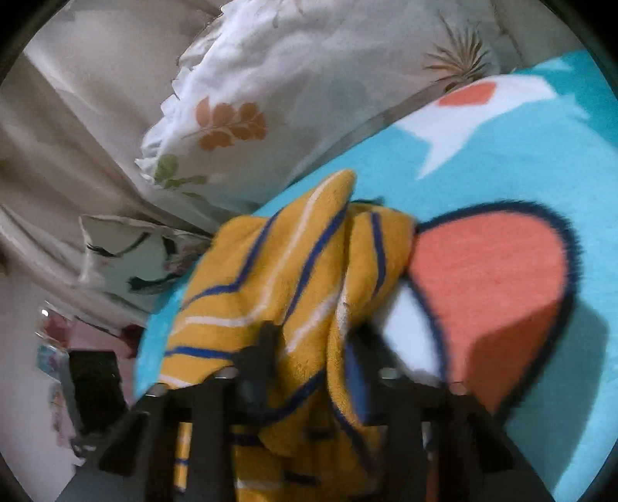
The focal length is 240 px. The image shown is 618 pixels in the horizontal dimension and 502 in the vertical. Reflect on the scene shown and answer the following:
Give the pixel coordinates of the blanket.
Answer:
[541,155]

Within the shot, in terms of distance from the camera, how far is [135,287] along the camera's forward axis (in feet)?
1.505

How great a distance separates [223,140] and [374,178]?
0.157 meters

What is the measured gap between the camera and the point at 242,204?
0.330m

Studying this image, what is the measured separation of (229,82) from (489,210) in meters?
0.222

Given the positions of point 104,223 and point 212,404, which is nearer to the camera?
point 212,404

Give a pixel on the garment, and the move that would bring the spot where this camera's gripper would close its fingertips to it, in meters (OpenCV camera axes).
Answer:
(278, 278), offset (-0.016, -0.029, 0.007)

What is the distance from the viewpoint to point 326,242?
12.3cm

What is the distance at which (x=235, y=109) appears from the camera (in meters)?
0.179

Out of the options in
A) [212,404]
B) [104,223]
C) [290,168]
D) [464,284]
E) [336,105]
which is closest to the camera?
[212,404]

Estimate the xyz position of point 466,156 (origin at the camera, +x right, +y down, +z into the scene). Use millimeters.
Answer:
(104, -70, 116)

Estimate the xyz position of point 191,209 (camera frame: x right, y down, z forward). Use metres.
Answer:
(-0.213, -0.105, 0.401)

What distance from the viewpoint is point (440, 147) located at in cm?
13.5

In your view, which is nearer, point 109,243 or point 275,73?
point 275,73

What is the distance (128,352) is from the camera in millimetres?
1154

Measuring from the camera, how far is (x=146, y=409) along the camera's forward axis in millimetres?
58

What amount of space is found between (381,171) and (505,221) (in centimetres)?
10.9

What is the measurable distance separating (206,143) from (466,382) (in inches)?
11.33

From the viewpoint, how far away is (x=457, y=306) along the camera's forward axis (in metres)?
0.096
